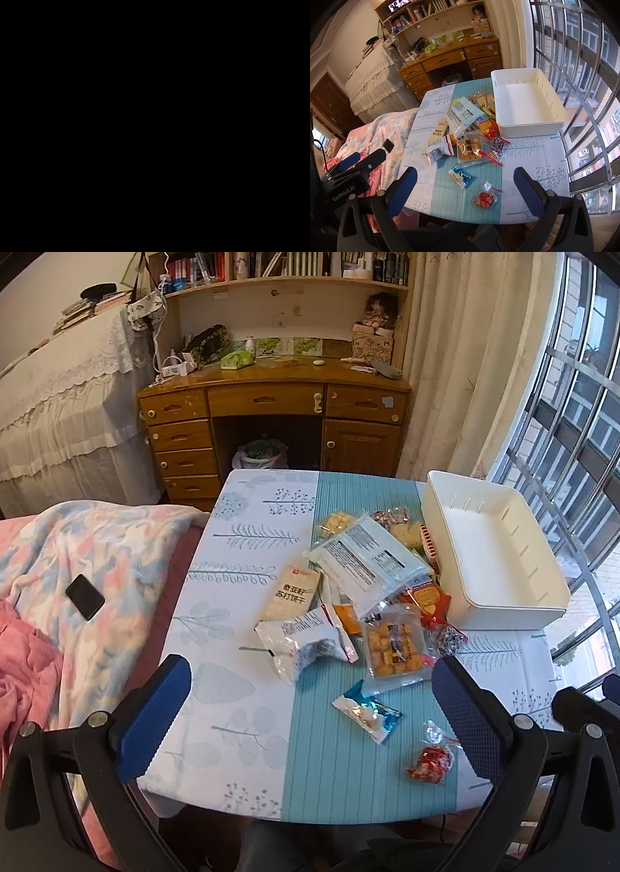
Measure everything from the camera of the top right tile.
The estimated depth of the white pouch at (438, 149) from the camera is 38.7 centimetres.
The vector from the white pouch at (438, 149) to the blue wrapped snack at (460, 177) has a length of 11.8 centimetres.
From the viewpoint of this photo, the empty white bin at (527, 101) is 44.6 centimetres away.
From the lens, the surface at (394, 147) is about 72.2 centimetres away.
Looking through the camera, the surface at (414, 135) is about 53.4 centimetres away.
